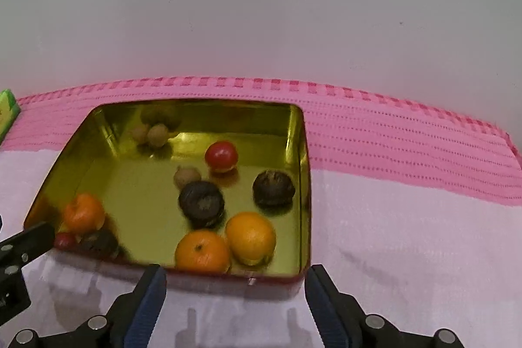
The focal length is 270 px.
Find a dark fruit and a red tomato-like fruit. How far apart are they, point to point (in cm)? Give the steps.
Dark fruit: pixel (201, 201), depth ≈ 21.6 cm
Red tomato-like fruit: pixel (220, 155), depth ≈ 24.5 cm
Difference across the image ≈ 4.5 cm
Depth difference = 24.5 - 21.6 = 2.9 cm
Straight-line distance = sqrt(difference across the image^2 + depth difference^2) = sqrt(4.5^2 + 2.9^2) = 5.4 cm
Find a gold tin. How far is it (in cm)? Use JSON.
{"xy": [131, 178], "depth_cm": 26.7}
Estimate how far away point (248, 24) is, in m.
0.292
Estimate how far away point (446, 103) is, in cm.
30.2
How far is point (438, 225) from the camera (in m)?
0.215
